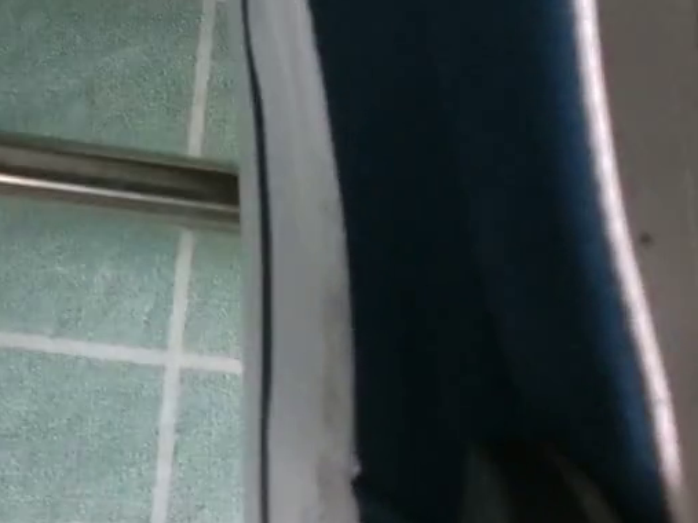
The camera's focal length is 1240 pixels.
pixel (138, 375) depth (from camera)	243 mm.
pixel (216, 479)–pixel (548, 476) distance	142 mm.
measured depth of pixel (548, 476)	110 mm.
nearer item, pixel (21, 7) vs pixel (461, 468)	Pixel (461, 468).
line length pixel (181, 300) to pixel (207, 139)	35 mm.
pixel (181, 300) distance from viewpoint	249 mm.
